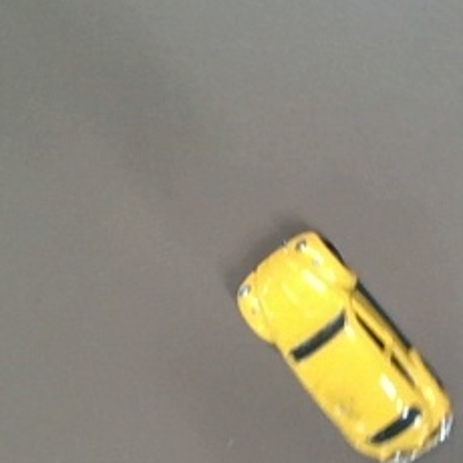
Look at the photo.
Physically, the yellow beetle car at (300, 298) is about 4.2in in length.
